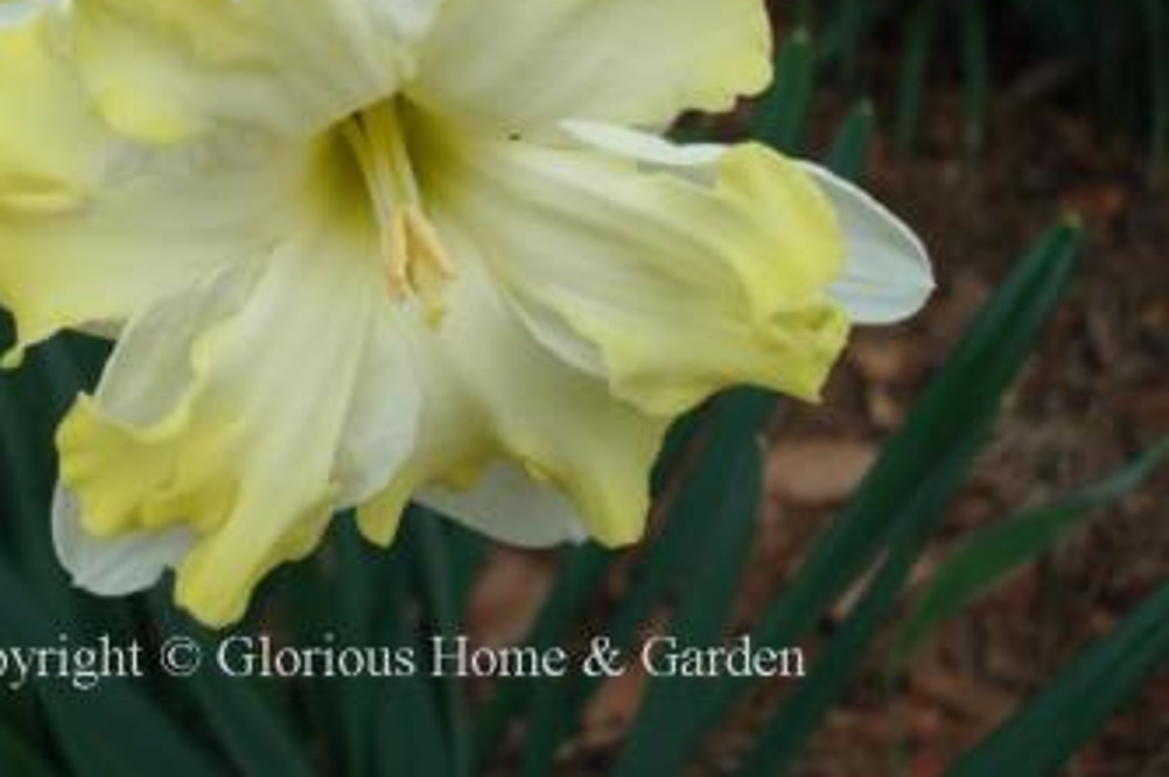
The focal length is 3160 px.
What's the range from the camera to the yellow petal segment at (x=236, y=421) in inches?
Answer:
Roughly 10.7 in
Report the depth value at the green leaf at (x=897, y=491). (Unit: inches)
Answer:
Roughly 13.9 in
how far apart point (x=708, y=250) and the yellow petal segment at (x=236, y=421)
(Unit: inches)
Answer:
Roughly 1.7 in
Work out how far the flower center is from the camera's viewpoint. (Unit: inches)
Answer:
Roughly 10.8 in
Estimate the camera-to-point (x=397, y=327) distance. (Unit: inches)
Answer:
Roughly 11.0 in
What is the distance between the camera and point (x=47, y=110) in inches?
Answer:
Roughly 10.6 in
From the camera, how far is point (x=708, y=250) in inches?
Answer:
Roughly 10.5 in
